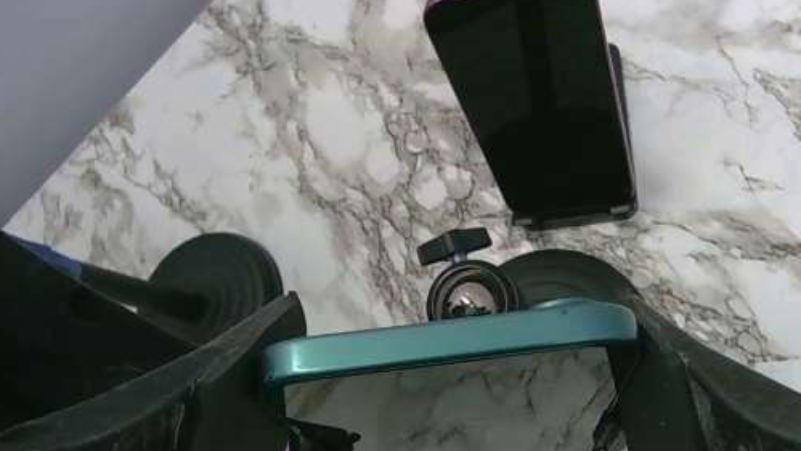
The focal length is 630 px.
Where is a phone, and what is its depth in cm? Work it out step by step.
Pixel: (532, 65)
Edges: (471, 124), (620, 74)
Apparent span = sqrt((620 - 471)**2 + (124 - 74)**2) = 157 px
True span ~ 7.3 cm
Distance from the camera = focal length * true span / apparent span = 630 * 7.3 / 157 = 29.3 cm
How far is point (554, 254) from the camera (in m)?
0.35
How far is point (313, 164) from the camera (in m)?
0.45
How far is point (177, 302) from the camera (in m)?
0.40
